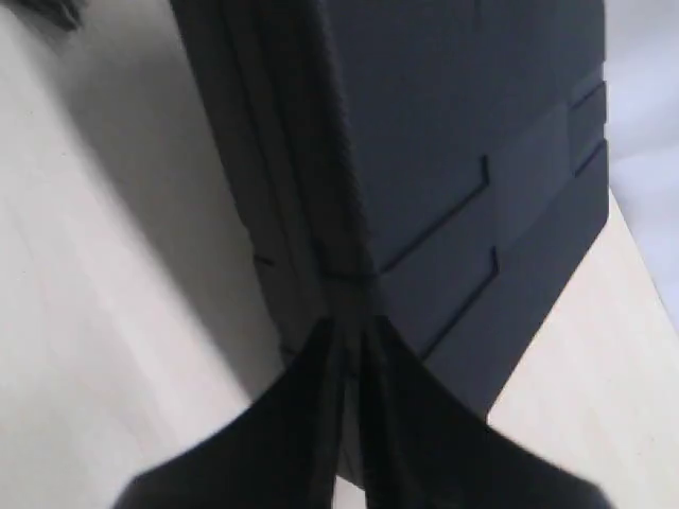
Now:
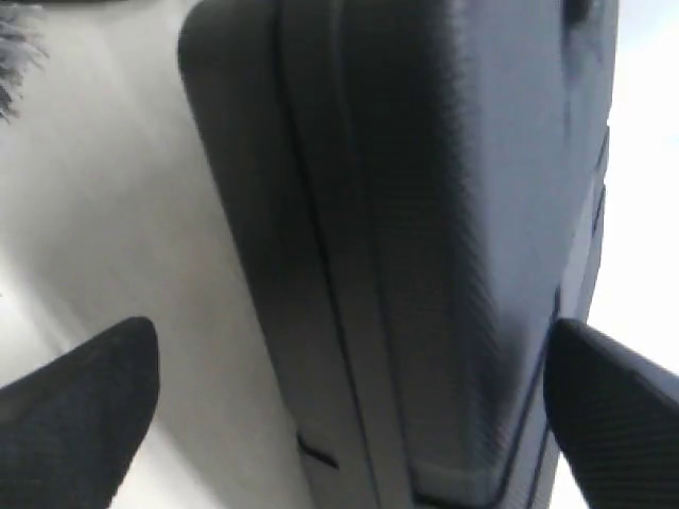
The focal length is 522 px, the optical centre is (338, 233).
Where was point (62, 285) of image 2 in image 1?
[108, 155]
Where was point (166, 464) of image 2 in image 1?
[177, 297]
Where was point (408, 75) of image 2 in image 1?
out of view
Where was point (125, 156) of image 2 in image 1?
[163, 75]
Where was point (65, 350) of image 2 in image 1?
[107, 199]
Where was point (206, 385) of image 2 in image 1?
[214, 252]
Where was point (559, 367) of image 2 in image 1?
on the gripper
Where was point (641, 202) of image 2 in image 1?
out of view
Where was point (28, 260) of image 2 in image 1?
[85, 133]
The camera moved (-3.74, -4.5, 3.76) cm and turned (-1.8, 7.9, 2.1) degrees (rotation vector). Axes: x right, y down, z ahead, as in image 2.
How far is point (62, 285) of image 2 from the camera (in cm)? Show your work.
Same point in image 1: (108, 155)
Lens distortion: small
Without the rotation = (108, 155) rotated by (1.8, -7.9, -2.1) degrees = (11, 142)
Disparity in y = 142 - 285 = -143 px
Pixels from centre = 142 - 233 = -91 px
Depth = (focal length × move down - pixels from centre × move ahead) / disparity = (522 × (-4.5) - (-91) × 3.76) / (-143) = (-2349 - (-342.16)) / (-143) = -2006.84 / (-143) = 14.0 cm
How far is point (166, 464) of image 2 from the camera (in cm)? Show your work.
Same point in image 1: (177, 297)
Lens distortion: small
Without the rotation = (177, 297) rotated by (1.8, -7.9, -2.1) degrees = (97, 291)
Disparity in y = 291 - 464 = -173 px
Pixels from centre = 291 - 233 = 58 px
Depth = (focal length × move down - pixels from centre × move ahead) / disparity = (522 × (-4.5) - 58 × 3.76) / (-173) = (-2349 - 218.08) / (-173) = -2567.08 / (-173) = 14.8 cm
